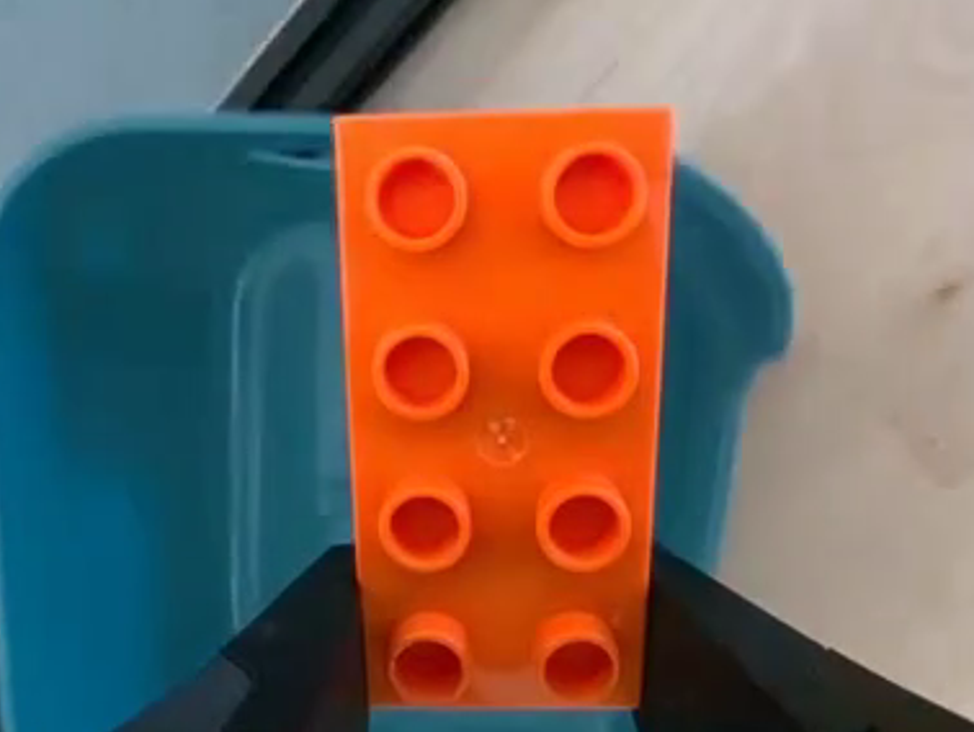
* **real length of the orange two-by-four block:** 56 millimetres
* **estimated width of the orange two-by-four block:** 28 millimetres
